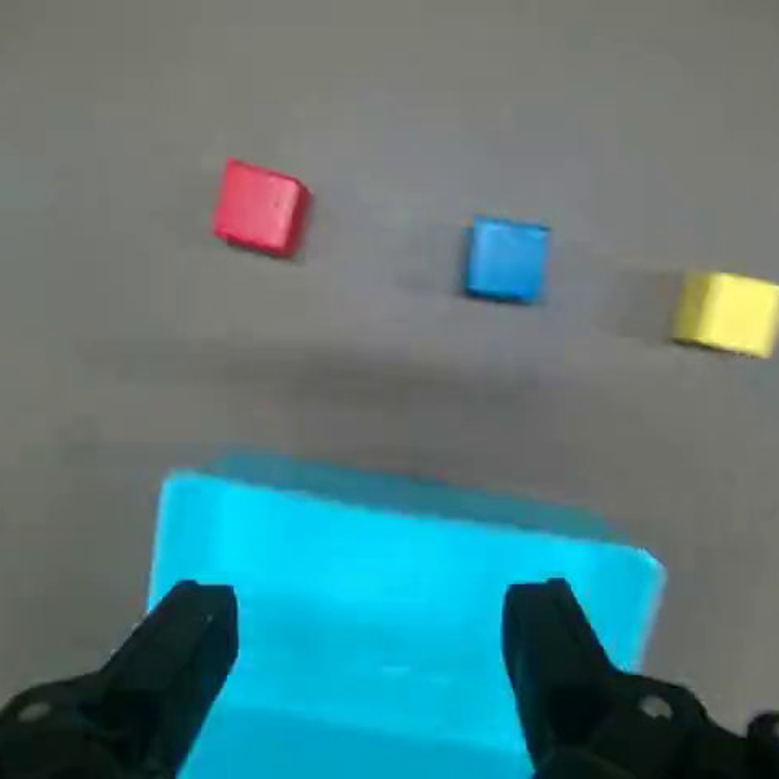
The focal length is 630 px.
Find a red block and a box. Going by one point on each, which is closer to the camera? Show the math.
Red block: at (262, 206), depth ~ 41.0 cm
Box: at (411, 568), depth ~ 50.4 cm
Compare the depths: 41.0 < 50.4
Answer: red block
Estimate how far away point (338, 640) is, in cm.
51.3
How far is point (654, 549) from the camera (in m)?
0.507
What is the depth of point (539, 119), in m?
0.450
